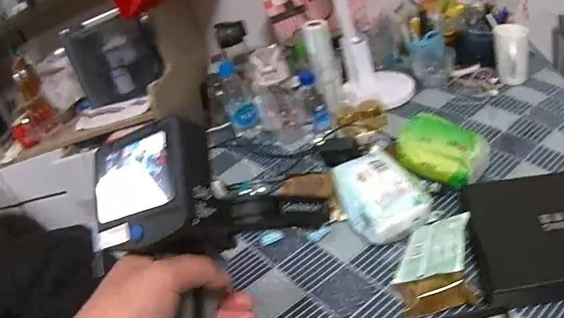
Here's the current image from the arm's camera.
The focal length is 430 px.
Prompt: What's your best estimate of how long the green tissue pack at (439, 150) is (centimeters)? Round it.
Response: 15 cm, roughly.

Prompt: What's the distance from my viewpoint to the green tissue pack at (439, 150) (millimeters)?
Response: It's roughly 629 mm from the lens.

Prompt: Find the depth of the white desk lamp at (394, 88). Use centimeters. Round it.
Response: The white desk lamp at (394, 88) sits about 91 cm away.

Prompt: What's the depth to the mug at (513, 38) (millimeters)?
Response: Roughly 768 mm.

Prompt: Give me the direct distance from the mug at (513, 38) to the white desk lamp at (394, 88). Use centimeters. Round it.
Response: Around 29 cm, point to point.

